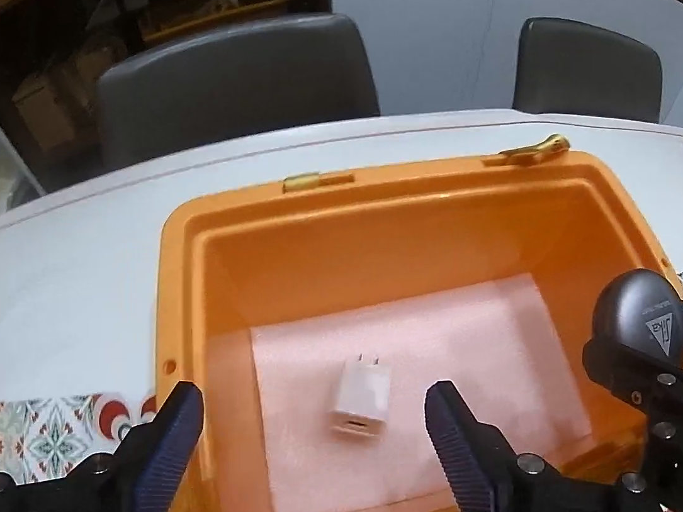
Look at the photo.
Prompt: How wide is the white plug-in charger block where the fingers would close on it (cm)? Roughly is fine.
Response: Roughly 4 centimetres.

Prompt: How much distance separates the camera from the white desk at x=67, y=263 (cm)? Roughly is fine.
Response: Roughly 38 centimetres.

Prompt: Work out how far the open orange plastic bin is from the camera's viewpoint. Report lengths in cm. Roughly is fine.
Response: Roughly 19 centimetres.

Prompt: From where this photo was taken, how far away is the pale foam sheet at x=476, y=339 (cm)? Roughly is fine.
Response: Roughly 29 centimetres.

